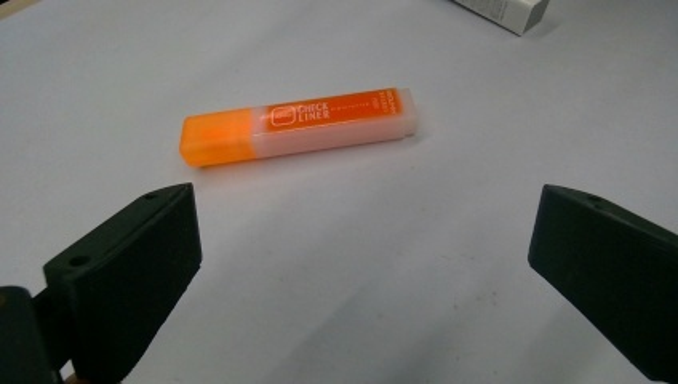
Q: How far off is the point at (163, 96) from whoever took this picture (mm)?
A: ~218 millimetres.
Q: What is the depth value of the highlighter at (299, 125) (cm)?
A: ~16.8 centimetres.
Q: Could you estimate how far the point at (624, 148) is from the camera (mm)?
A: ~158 millimetres.
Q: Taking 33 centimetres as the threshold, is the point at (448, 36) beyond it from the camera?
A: No.
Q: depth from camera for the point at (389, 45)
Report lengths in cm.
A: ~21.5 centimetres.
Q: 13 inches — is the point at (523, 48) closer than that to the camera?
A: Yes.
